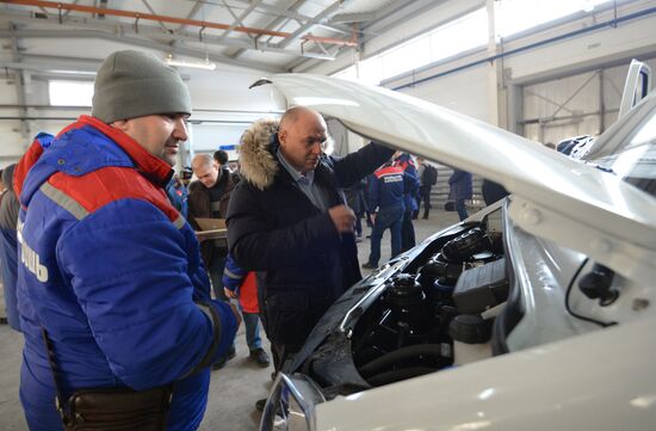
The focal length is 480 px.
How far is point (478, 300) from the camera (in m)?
1.450
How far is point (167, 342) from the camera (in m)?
1.216
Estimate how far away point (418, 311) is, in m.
1.863
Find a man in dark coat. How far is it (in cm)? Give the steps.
Location: (295, 222)
Edge pixels: (278, 368), (299, 108)
Size in the image = √((299 - 278)² + (368 - 108)²) = 261 px
True size ≈ 115.3 cm
Depth = focal length × true size / size in the image = 480 × 115.3 / 261 = 212.0 cm
